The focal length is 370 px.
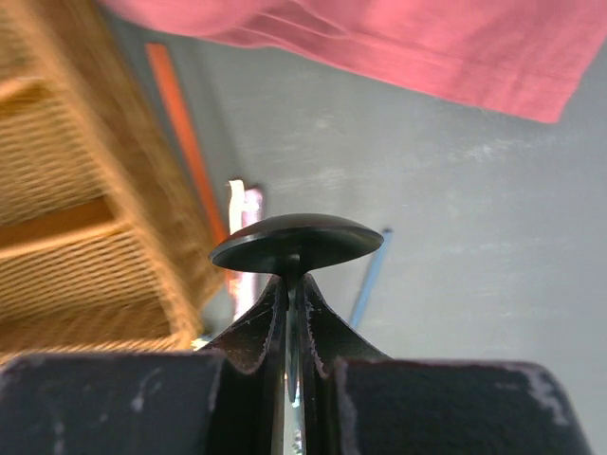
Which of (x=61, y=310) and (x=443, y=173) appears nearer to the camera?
(x=443, y=173)

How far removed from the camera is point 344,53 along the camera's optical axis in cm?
19.7

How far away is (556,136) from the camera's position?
0.200 metres

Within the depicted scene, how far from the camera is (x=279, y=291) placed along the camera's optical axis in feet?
0.391

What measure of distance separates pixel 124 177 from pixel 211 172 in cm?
6.4

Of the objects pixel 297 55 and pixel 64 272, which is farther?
pixel 64 272

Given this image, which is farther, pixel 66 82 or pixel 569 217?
pixel 569 217

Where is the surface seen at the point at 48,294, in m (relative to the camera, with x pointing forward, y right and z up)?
(0.346, -0.240, -0.060)

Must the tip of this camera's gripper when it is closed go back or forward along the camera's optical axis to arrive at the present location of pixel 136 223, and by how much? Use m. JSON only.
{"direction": "forward", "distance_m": 0.062}

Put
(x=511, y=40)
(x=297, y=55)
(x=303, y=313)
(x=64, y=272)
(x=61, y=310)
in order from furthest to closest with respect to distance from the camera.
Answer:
(x=61, y=310)
(x=64, y=272)
(x=297, y=55)
(x=511, y=40)
(x=303, y=313)

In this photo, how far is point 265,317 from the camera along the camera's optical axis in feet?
0.321

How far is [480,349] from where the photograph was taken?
0.276 m

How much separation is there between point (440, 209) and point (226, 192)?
0.144m

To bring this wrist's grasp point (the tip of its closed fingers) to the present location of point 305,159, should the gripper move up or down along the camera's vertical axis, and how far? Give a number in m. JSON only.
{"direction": "up", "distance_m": 0.066}

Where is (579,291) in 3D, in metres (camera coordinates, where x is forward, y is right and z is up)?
(0.237, 0.179, -0.039)

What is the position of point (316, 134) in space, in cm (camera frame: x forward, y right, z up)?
(22.9, 0.8, 5.9)

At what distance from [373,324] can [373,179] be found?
118 millimetres

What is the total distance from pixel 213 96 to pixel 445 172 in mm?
150

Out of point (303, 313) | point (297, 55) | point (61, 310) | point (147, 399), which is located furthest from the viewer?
point (61, 310)

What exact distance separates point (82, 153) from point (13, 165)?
0.224 ft

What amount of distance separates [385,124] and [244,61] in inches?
3.60

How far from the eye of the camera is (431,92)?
0.199 meters

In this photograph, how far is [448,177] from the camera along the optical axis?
0.223 metres

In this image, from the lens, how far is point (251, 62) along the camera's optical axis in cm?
21.8

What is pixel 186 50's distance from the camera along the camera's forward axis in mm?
223

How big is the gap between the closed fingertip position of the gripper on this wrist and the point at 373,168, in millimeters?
112

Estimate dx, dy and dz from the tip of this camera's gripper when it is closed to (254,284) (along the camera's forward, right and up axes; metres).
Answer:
(0.138, -0.034, -0.022)
